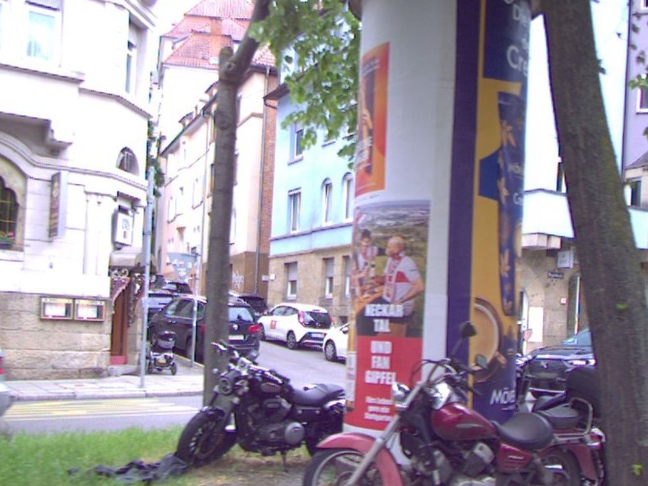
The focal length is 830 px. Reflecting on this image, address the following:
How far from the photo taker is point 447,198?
6180mm

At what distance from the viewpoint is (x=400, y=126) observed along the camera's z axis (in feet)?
20.5

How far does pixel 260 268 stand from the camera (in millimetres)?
41957

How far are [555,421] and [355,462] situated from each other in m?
1.49

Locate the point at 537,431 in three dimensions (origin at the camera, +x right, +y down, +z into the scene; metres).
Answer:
(1.43, 1.21, 5.46)

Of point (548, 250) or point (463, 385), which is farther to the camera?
point (548, 250)

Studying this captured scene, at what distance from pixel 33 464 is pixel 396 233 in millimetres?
3265

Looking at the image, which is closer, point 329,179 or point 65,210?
point 65,210

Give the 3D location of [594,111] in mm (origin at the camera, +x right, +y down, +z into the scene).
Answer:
(1481, -687, 4659)

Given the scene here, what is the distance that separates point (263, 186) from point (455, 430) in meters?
37.7

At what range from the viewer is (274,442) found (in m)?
7.46

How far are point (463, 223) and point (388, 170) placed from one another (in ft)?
2.22

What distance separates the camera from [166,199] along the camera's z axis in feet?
203

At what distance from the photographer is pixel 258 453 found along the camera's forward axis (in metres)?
7.62

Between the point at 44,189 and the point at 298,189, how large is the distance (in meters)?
19.3

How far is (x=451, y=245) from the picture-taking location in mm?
6104

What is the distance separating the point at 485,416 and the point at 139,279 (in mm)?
11971

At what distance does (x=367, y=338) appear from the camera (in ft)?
20.5

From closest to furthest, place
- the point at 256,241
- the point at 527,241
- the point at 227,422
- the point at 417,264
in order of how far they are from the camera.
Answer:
the point at 417,264 < the point at 227,422 < the point at 527,241 < the point at 256,241

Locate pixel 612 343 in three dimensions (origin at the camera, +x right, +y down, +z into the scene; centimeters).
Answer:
(153, 52, 439)

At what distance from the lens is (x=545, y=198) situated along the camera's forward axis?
2415 centimetres

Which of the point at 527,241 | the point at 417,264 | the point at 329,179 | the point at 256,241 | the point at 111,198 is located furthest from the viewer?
the point at 256,241

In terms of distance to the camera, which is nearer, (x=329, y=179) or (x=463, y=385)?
(x=463, y=385)
